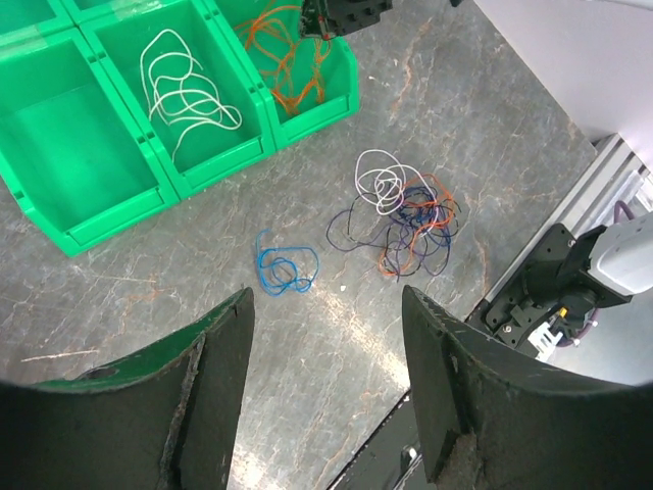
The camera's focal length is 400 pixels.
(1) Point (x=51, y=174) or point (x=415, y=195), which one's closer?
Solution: point (x=51, y=174)
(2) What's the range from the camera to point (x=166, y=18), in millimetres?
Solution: 417 millimeters
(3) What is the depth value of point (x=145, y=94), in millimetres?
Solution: 457 millimeters
